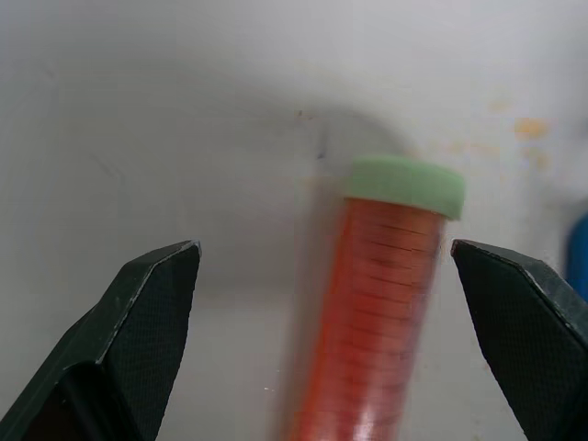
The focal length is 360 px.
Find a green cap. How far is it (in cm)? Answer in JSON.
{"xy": [395, 179], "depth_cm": 10.4}
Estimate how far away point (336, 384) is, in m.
0.106
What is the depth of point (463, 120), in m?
0.122
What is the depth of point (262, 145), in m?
0.112
